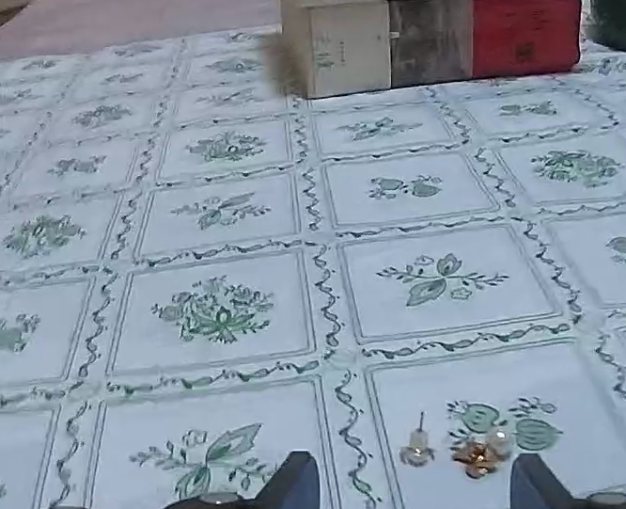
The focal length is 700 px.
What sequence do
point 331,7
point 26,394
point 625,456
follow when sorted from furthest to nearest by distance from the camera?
point 331,7 → point 26,394 → point 625,456

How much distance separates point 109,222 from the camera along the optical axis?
1.176ft

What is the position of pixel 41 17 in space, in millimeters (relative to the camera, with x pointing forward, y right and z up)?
(826, -358, 305)

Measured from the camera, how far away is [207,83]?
531 millimetres

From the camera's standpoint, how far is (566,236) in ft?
0.999

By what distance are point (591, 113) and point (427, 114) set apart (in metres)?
0.105

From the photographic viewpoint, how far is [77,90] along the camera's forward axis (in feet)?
1.815

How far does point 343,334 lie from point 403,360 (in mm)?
27

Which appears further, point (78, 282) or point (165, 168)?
point (165, 168)

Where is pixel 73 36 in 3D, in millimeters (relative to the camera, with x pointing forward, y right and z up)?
(717, -268, 239)

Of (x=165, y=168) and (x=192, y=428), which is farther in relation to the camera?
(x=165, y=168)

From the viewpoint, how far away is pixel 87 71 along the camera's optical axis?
1.949 ft

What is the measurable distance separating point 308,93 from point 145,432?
31.4cm

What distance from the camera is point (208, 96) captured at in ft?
1.659

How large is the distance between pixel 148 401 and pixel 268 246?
0.104 meters

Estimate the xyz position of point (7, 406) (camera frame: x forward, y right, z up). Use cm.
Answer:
(24.6, -11.8, -5.5)

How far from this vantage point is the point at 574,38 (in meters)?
0.491

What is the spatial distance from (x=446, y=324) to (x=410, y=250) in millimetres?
53

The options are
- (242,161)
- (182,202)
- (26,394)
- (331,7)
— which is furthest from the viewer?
(331,7)

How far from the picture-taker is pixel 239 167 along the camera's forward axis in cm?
39.9

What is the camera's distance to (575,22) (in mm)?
484

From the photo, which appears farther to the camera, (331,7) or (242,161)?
(331,7)

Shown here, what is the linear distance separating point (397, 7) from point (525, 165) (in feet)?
0.549
